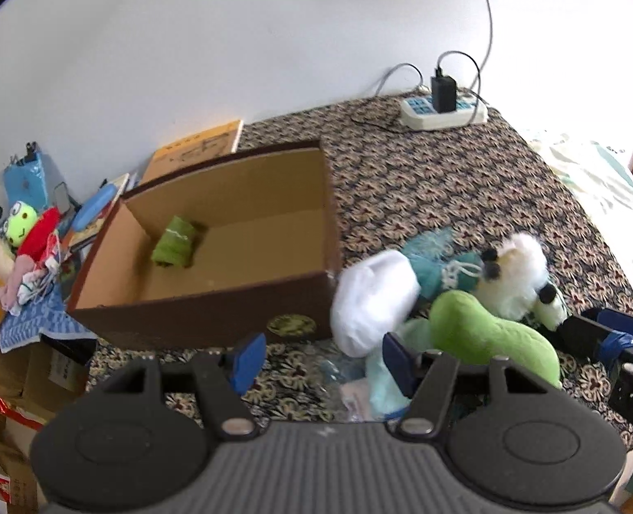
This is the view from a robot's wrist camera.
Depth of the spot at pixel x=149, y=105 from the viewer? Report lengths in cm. ~61.3 cm
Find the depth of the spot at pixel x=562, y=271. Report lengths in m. ~0.279 m
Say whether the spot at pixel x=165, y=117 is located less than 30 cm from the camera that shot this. no
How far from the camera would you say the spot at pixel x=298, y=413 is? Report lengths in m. ~0.260 m
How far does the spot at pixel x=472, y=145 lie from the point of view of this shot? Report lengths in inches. ~18.0 in
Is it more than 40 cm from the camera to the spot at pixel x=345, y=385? no
